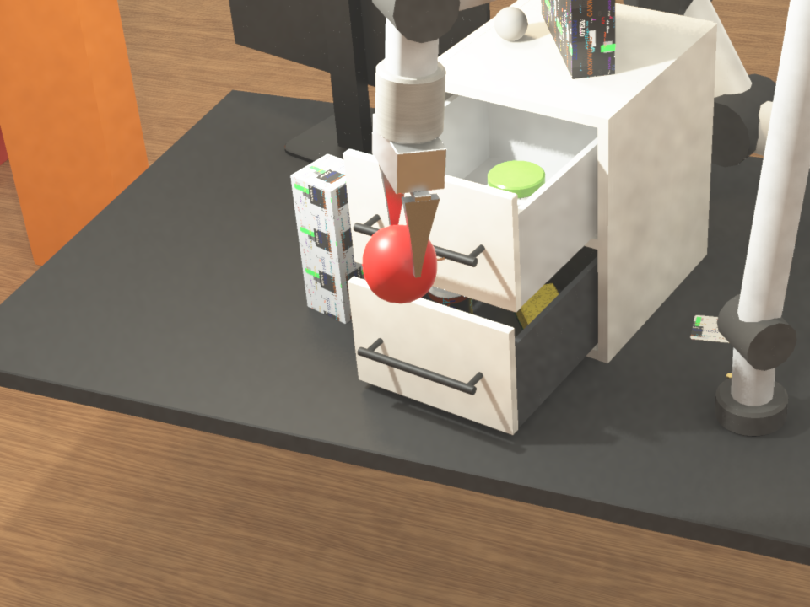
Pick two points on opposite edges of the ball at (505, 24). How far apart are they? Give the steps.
Real span ≈ 4.1 cm
Endpoints: (494, 24), (527, 24)
Apparent span = 527 − 494 = 33 px
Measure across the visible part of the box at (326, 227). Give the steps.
Real span ≈ 22.0 cm
Endpoints: (318, 160), (339, 320)
Apparent span = √((339 − 318)² + (320 − 160)²) = 161 px
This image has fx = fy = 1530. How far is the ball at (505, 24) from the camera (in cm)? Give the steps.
Distance from the camera = focal length × real span / apparent span = 1530 × 4.1 / 33 = 190.1 cm
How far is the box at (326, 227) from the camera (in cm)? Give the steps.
Distance from the camera = focal length × real span / apparent span = 1530 × 22.0 / 161 = 209.1 cm
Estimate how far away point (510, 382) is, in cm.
177.3
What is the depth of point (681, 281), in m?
2.083
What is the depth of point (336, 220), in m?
1.972
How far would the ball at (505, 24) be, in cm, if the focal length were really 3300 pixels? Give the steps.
Distance from the camera = focal length × real span / apparent span = 3300 × 4.1 / 33 = 410.0 cm
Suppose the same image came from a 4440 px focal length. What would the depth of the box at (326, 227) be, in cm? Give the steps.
Distance from the camera = focal length × real span / apparent span = 4440 × 22.0 / 161 = 606.7 cm
